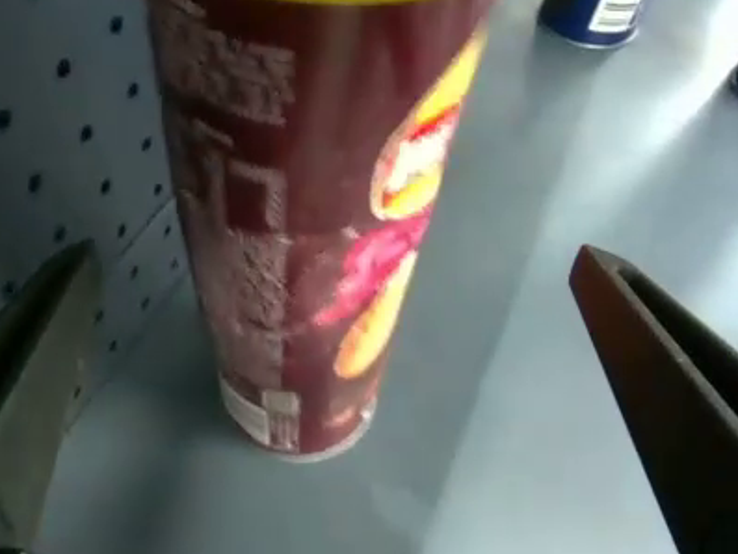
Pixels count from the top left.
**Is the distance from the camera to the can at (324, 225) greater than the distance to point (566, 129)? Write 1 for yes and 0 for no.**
0

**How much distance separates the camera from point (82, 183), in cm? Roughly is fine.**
About 20 cm.

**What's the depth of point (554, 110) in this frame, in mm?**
About 398 mm.

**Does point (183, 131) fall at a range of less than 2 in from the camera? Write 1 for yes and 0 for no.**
0

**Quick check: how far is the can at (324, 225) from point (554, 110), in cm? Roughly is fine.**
About 31 cm.

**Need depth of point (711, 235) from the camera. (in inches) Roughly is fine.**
About 14 in.

